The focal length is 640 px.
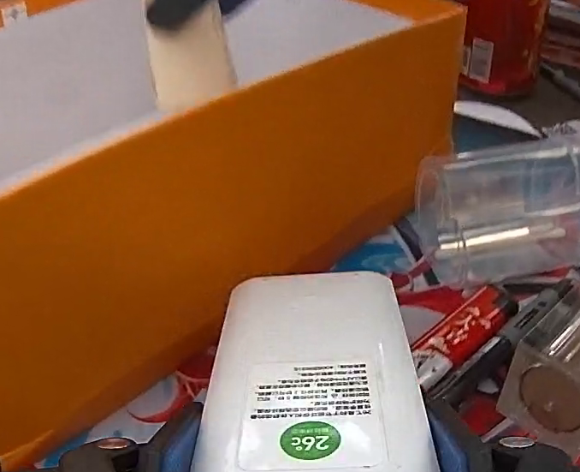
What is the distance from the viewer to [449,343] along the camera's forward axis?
23.6 cm

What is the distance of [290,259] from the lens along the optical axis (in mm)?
256

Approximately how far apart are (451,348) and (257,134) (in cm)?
10.8

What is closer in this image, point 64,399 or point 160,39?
point 64,399

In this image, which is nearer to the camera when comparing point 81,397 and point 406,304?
point 81,397

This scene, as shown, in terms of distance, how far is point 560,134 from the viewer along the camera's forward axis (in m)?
0.395

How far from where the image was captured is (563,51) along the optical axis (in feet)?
1.652

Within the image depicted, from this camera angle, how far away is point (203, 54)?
0.231 m

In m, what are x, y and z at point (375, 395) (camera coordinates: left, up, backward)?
(-0.017, -0.031, -0.122)

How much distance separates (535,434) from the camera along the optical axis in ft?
0.690

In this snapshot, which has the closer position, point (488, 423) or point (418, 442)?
point (418, 442)

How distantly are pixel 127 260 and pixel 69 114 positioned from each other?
8.25 inches

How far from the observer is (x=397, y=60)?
0.252m

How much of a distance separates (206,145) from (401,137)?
11.4 cm

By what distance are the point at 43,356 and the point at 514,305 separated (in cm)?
18.5

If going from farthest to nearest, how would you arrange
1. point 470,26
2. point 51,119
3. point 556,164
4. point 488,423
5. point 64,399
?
1. point 470,26
2. point 51,119
3. point 556,164
4. point 488,423
5. point 64,399

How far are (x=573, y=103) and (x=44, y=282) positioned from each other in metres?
0.402

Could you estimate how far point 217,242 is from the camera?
219 millimetres

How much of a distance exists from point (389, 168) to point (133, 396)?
5.79 inches

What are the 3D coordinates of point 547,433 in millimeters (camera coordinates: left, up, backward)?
(-91, -70, -206)

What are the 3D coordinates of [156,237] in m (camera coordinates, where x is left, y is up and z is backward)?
(0.042, 0.000, -0.198)

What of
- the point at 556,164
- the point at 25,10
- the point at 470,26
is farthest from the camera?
the point at 470,26

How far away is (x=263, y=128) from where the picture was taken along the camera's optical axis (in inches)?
8.35
